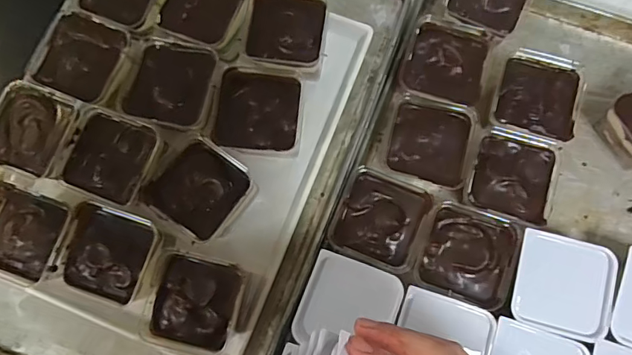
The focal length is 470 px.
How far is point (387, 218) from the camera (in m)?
0.489
